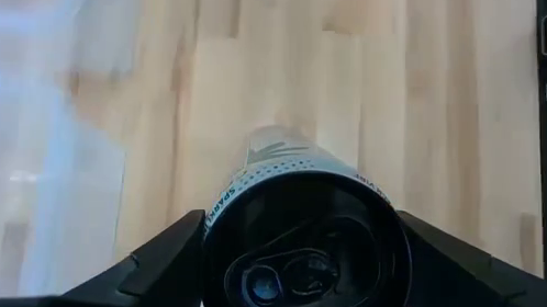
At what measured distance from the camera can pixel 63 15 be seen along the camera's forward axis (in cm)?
38.1

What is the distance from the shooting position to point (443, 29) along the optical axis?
386 millimetres

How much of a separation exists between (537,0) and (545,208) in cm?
22.5

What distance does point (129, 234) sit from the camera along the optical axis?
0.349 m

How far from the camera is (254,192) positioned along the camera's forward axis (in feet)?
0.285

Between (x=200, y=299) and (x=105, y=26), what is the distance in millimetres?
374

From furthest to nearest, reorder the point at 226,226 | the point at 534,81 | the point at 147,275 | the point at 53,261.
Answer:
the point at 534,81
the point at 53,261
the point at 226,226
the point at 147,275

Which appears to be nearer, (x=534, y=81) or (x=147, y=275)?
(x=147, y=275)

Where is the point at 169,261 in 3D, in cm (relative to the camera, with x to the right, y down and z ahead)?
(-2.1, 2.2, 7.2)

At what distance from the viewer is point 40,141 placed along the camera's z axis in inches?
14.18

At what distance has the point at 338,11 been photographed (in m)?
0.387

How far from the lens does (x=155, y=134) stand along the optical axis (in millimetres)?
364

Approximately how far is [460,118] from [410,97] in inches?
2.24

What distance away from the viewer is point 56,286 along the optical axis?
34.0 cm

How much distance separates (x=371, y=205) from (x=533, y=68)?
40.0 centimetres

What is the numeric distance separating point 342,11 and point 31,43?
33.4cm

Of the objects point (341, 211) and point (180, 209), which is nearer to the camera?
point (341, 211)

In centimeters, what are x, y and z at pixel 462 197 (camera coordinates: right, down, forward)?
(19.2, 4.5, 36.0)

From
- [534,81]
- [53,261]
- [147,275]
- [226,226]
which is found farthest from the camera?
[534,81]

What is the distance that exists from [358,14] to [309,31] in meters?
0.057

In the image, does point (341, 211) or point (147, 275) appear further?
point (341, 211)

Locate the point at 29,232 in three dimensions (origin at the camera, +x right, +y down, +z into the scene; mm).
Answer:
(-245, 80, 347)

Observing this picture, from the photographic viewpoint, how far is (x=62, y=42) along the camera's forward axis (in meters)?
0.376
